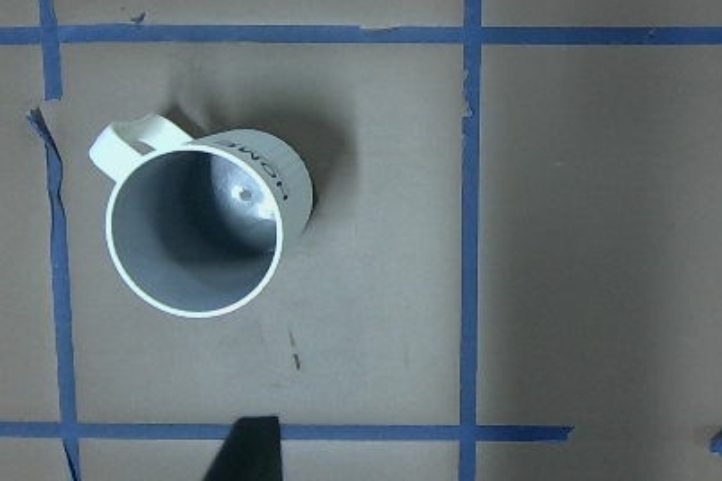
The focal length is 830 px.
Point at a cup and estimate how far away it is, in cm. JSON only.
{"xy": [205, 212], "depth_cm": 48.5}
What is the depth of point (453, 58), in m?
0.48
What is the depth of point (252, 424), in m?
0.14
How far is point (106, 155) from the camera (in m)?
0.40
